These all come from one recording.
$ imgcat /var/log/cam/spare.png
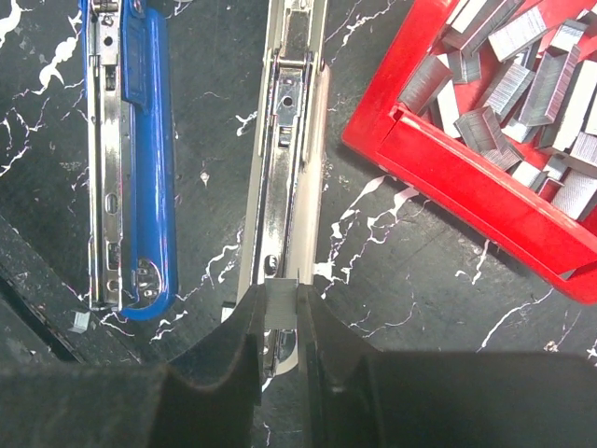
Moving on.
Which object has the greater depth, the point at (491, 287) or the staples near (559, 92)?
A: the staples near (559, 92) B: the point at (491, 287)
B
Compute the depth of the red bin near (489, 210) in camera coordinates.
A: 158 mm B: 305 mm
A
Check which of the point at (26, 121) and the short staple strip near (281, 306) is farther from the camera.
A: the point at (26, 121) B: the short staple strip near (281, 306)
A
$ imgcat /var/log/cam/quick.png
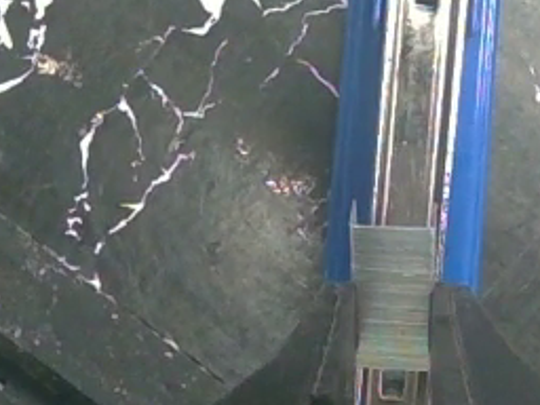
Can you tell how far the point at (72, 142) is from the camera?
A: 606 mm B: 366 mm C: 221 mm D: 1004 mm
C
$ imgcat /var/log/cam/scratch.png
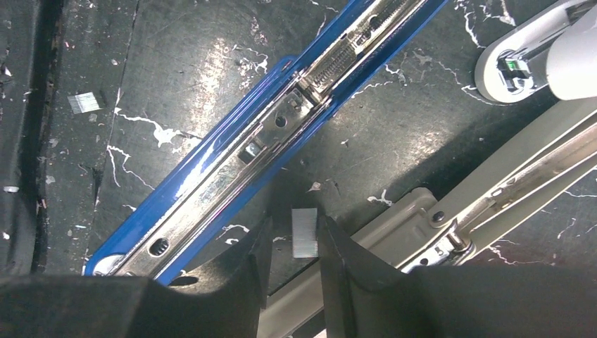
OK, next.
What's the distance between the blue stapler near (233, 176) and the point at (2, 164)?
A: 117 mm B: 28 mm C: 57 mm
A
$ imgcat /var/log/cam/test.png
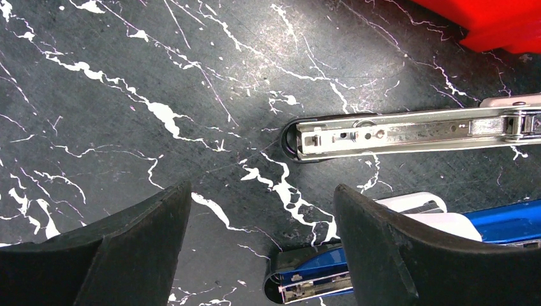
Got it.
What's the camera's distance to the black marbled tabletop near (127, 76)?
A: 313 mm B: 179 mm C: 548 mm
B
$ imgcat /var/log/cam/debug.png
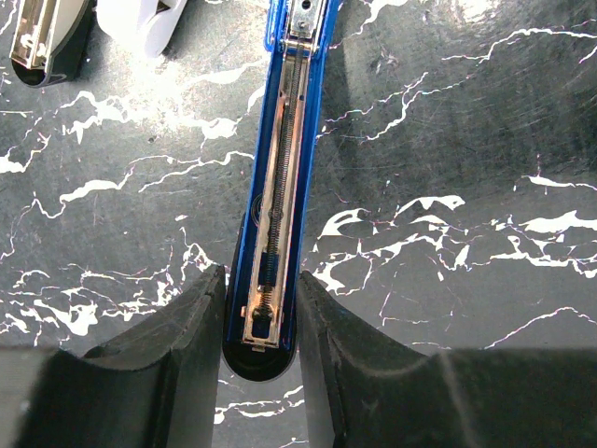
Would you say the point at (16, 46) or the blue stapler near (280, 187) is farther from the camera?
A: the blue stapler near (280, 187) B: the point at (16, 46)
B
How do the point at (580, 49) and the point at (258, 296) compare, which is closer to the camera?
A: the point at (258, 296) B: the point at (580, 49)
A
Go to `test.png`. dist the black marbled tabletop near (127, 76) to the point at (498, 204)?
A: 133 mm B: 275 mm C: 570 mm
B
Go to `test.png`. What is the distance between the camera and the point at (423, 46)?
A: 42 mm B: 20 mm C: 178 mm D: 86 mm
C
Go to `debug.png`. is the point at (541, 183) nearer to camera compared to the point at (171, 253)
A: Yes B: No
A
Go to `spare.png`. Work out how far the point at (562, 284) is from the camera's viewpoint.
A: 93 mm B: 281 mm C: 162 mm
C
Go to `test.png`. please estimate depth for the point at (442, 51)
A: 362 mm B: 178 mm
B
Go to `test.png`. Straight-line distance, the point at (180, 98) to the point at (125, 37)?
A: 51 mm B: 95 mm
A
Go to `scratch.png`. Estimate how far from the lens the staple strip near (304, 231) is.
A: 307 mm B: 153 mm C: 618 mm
B
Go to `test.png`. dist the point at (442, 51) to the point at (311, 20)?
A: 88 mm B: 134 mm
A
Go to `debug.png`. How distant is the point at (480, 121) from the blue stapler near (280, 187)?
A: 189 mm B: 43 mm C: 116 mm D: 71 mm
C
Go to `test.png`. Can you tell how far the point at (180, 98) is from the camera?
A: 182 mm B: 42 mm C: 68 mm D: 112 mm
A
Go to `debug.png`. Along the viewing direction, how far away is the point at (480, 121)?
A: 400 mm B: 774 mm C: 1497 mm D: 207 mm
D
